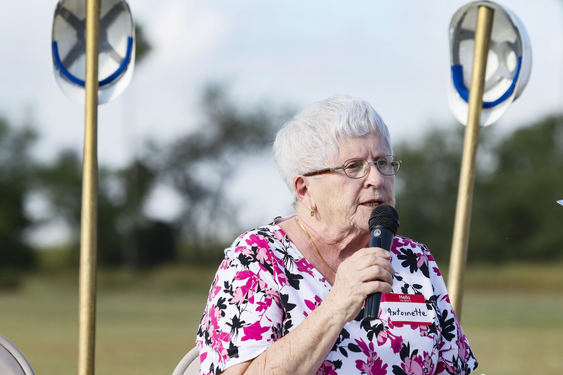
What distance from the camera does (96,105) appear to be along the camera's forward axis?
4.67 meters

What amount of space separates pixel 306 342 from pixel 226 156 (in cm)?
6503

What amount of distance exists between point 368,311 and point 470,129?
2211 millimetres

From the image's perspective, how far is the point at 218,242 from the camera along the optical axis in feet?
189

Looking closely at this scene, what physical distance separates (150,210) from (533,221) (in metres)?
19.2

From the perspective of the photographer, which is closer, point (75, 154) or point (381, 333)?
point (381, 333)

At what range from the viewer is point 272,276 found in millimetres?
3934

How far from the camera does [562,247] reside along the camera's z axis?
5812 centimetres

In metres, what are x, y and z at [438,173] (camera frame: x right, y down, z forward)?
(8.47, -0.75, 65.00)

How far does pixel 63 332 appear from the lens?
28297 mm

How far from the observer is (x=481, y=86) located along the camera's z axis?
5.52m

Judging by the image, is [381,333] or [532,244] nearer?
[381,333]

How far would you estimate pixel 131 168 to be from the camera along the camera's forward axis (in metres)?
59.2

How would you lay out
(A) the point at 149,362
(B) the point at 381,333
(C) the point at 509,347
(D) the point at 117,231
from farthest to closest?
1. (D) the point at 117,231
2. (C) the point at 509,347
3. (A) the point at 149,362
4. (B) the point at 381,333

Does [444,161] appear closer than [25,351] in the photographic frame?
No

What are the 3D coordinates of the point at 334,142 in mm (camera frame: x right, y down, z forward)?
(184, -158, 4211)

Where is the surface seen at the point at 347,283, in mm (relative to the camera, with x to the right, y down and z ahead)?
(192, 277, 3488)

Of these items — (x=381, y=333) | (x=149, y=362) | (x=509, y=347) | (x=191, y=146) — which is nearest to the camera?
(x=381, y=333)

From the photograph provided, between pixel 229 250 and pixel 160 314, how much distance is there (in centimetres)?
3275

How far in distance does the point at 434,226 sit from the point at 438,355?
5795cm

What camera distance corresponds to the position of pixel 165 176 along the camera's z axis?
6450 centimetres

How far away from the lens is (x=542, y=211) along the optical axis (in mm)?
59937

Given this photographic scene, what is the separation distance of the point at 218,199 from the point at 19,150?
10.7 meters
